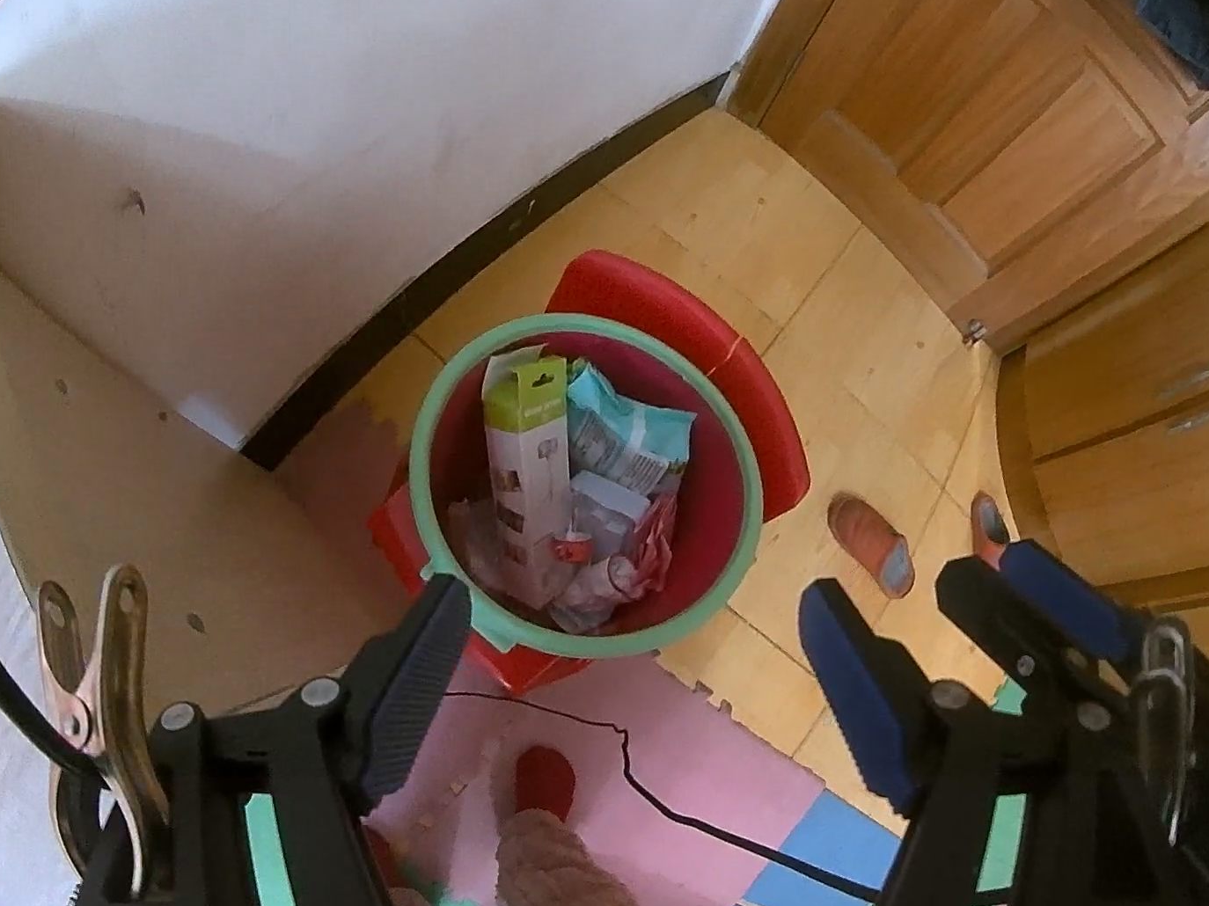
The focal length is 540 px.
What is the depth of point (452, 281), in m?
0.892
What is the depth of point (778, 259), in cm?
113.6
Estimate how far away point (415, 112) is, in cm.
49.9
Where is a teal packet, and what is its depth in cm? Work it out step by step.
Position in the image: (626, 441)
Edges: (566, 411), (689, 454)
Apparent size = √((689 − 566)² + (454 − 411)²) = 130 px
Real size ≈ 10.5 cm
Distance from the camera = focal length × real size / apparent size = 540 × 10.5 / 130 = 43.6 cm
